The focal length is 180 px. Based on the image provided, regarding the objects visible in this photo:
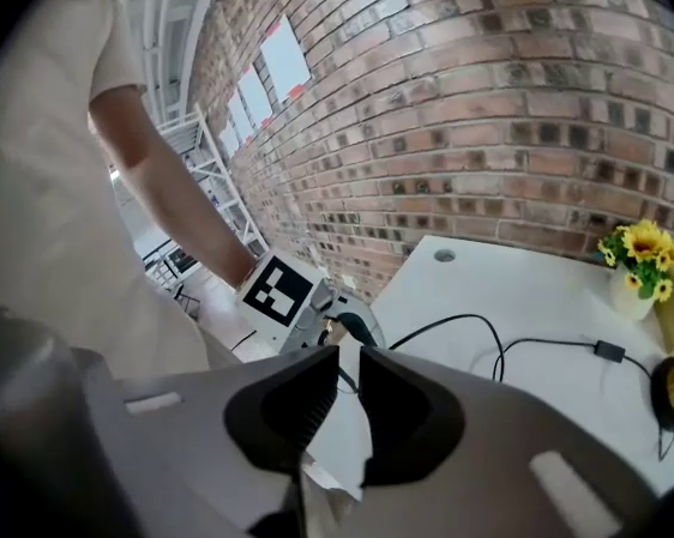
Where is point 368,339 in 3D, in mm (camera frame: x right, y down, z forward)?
(41, 94, 229)

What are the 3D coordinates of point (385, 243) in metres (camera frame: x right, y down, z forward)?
(0.195, -0.101, 0.704)

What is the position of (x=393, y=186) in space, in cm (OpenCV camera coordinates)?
(17.7, -26.1, 51.7)

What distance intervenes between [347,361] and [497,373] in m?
0.25

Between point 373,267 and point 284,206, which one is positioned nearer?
point 373,267

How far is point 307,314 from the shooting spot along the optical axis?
7.60 inches

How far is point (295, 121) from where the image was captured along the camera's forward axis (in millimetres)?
599

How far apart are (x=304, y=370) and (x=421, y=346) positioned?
27.8 centimetres

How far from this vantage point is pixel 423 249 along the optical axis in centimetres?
48.8

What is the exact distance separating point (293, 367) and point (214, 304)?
281.9 centimetres

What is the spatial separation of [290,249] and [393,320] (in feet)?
4.19

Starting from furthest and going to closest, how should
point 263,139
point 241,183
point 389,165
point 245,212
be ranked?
1. point 245,212
2. point 241,183
3. point 263,139
4. point 389,165

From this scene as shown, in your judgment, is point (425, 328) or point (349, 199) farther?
point (349, 199)

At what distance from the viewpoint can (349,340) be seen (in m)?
0.35

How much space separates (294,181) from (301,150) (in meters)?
0.20

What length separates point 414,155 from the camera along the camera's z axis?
16.09 inches

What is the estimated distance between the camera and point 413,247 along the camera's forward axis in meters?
0.62

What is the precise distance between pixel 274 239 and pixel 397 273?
1.42 m

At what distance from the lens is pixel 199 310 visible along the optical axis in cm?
229.4

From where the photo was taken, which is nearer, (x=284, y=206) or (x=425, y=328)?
(x=425, y=328)

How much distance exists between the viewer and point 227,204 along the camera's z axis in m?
1.55

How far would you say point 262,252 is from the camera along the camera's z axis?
2123mm

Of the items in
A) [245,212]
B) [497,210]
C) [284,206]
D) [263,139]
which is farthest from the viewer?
[245,212]
